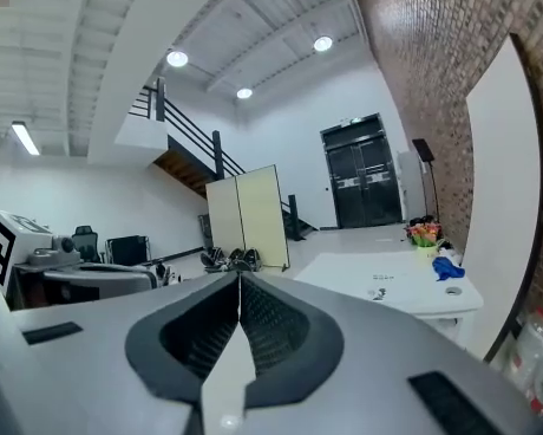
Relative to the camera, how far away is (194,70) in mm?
4336

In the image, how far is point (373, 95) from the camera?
4471 mm

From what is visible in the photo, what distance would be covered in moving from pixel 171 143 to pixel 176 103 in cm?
212.8

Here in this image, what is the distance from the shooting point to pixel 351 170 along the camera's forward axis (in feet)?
17.67

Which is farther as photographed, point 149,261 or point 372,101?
point 372,101

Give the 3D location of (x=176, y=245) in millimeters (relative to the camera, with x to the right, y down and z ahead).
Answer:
(-2519, 821, 4399)

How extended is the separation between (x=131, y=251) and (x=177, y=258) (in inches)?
53.67

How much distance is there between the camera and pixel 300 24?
320.8 cm

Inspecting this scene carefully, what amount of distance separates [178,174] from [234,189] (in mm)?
2061

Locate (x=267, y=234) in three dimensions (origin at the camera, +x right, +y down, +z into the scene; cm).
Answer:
(-7.1, 31.4, 328.3)

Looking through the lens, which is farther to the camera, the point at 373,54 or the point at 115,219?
the point at 373,54

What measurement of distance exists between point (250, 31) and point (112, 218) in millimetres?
6217

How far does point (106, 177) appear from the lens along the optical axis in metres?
2.91

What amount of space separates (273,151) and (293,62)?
3.50 m

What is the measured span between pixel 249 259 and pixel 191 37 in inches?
221.74

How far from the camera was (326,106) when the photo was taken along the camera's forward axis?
5.25 m

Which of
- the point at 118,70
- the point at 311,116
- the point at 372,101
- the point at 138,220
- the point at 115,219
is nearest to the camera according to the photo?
the point at 118,70

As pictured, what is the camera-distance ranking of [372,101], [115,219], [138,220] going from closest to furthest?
[115,219] < [138,220] < [372,101]

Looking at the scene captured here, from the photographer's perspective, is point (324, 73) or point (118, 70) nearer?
point (118, 70)

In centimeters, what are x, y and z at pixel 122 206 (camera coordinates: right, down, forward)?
(-340.3, -13.8, 323.9)

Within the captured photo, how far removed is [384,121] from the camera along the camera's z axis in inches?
178.90

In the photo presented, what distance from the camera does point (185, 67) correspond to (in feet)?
13.45

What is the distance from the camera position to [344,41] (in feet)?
13.94
